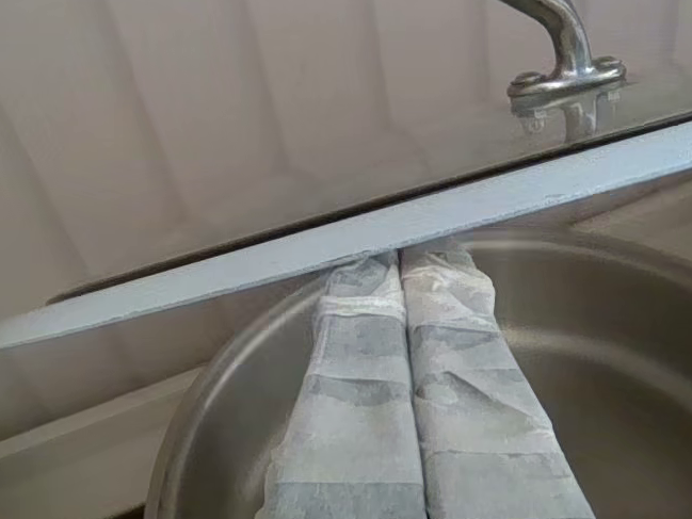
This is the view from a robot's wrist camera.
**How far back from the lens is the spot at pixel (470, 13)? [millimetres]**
437

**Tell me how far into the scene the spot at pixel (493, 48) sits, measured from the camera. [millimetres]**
455

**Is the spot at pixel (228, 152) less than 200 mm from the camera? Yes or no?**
no

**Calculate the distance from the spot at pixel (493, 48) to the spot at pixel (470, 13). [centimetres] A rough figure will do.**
3

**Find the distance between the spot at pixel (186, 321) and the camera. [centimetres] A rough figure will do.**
49

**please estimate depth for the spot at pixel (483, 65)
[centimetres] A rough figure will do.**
46

